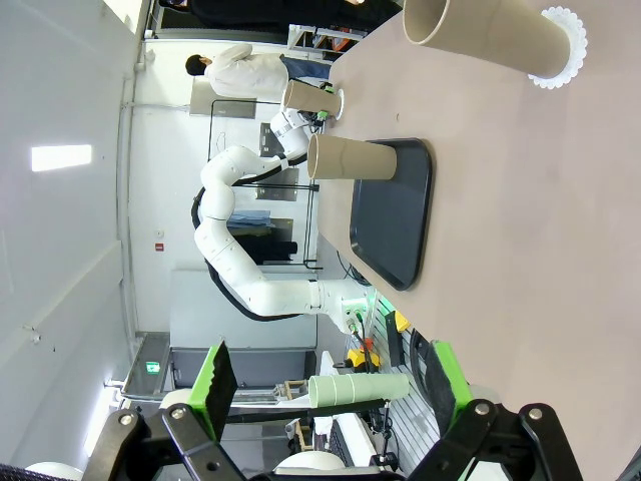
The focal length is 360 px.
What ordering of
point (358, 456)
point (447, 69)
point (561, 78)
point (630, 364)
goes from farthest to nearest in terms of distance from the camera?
point (358, 456) > point (447, 69) > point (561, 78) > point (630, 364)

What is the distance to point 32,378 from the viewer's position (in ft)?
5.798

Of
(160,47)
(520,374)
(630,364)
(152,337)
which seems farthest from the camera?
(152,337)

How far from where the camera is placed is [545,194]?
1.068ft

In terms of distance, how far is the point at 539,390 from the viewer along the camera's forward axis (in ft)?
1.044

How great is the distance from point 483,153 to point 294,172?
162.06 inches

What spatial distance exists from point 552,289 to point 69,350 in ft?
10.685

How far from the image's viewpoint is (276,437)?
151.89 inches

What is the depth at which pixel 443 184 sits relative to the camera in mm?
520

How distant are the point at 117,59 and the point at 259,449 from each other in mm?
4653

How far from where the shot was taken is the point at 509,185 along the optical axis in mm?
380

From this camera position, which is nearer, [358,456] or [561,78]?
[561,78]

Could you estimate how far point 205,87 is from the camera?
3.894m

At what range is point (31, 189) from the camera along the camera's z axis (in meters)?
1.913

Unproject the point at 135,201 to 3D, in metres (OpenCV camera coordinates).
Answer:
(-2.297, -0.581, 3.964)

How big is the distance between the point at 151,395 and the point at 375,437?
3.382 meters

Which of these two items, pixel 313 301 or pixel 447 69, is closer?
pixel 447 69

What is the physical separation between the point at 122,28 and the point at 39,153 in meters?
1.936

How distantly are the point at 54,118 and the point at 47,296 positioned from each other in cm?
136.2

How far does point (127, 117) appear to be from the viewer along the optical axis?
3561 millimetres

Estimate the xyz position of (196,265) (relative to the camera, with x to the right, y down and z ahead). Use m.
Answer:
(-1.604, 0.186, 4.332)

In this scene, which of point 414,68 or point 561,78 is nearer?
point 561,78

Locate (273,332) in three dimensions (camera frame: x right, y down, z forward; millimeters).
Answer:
(-682, 1078, 4665)
